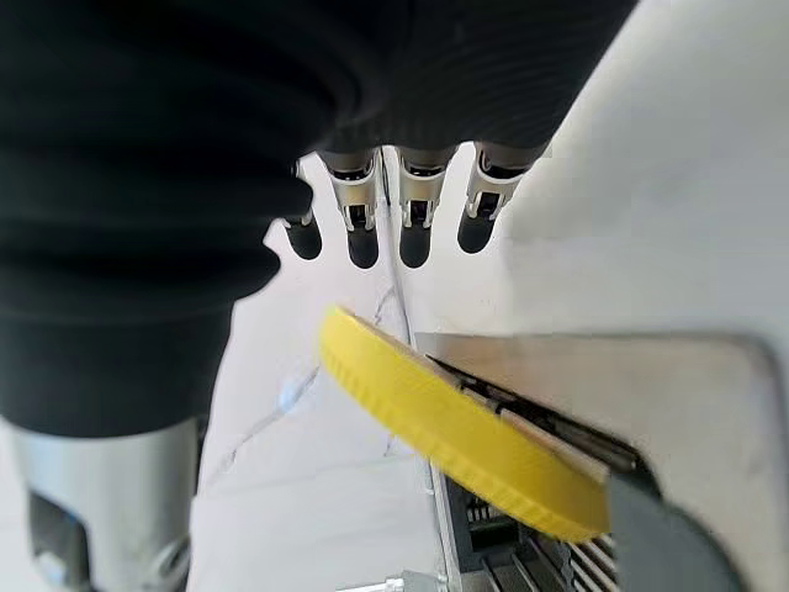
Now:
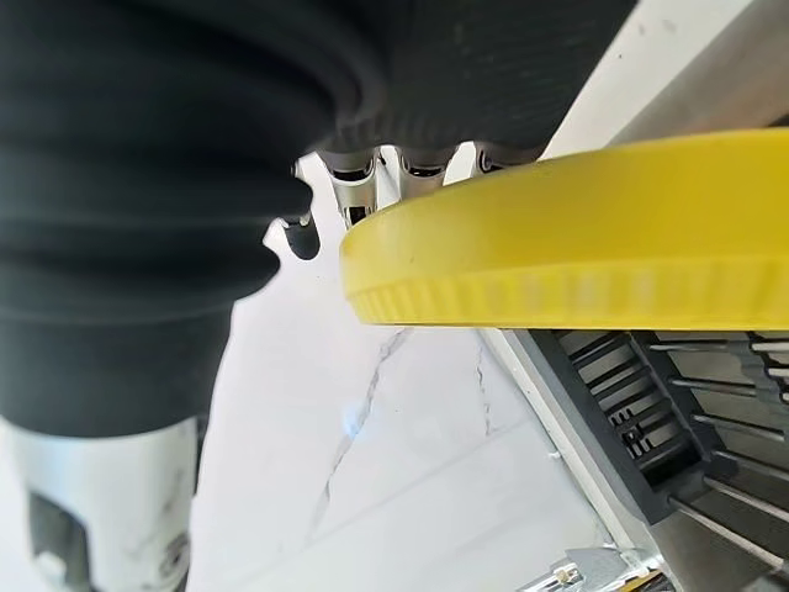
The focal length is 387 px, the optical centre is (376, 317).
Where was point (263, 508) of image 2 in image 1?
hidden
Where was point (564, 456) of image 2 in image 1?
[435, 495]
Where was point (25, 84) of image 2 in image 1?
on the gripper
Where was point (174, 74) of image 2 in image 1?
on the gripper
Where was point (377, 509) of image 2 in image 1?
[270, 482]
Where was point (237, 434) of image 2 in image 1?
hidden
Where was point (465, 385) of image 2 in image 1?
hidden
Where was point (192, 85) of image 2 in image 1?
on the gripper
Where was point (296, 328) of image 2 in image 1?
[262, 307]
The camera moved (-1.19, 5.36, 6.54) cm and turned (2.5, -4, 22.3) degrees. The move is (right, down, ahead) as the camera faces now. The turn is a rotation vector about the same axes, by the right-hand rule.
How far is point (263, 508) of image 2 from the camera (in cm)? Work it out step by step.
In image 1: hidden, so can't triangulate
Estimated depth ≈ 51.8 cm
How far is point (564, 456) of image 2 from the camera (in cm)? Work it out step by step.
In image 1: (435, 495)
Lens distortion: small
Without the rotation = (435, 495) rotated by (-2.5, 4, -22.3) degrees = (533, 476)
Disparity in x = 533 − 564 = -31 px
Pixels from centre = 533 − 376 = 157 px
Depth = (focal length × move right − pixels from centre × move ahead) / disparity = (387 × (-1.19) − 157 × 6.54) / (-31) = (-460.53 − 1026.78) / (-31) = -1487.31 / (-31) = 48.0 cm
